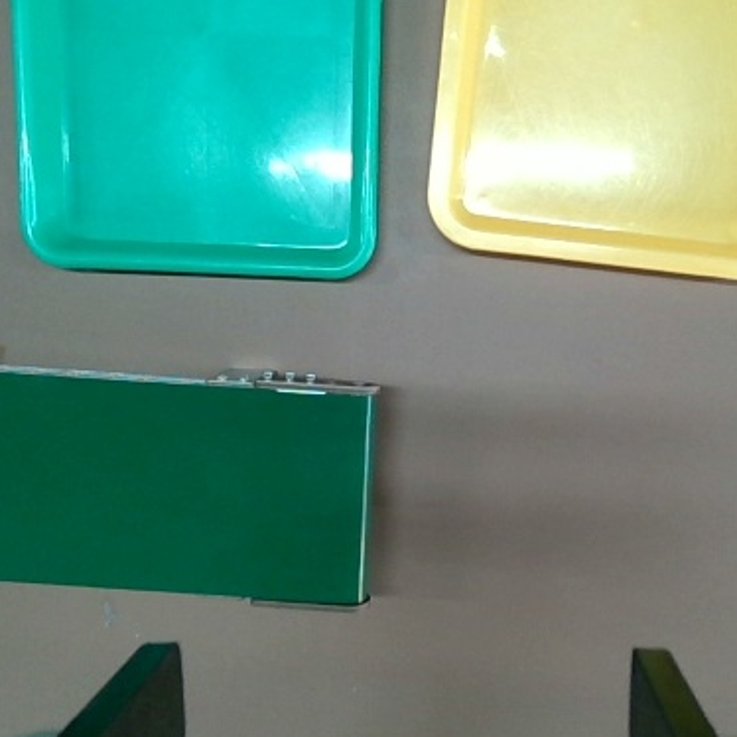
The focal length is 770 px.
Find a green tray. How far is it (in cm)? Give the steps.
Pixel: (198, 50)
Endpoints: (18, 96), (377, 96)
Span in pixels = 377 − 18 = 359 px
Real span ≈ 25.1 cm
Distance = focal length × real span ÷ span in pixels = 770 × 25.1 ÷ 359 = 53.8 cm
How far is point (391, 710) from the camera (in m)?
0.618
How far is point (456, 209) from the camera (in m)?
0.545
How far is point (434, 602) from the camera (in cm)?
60.2
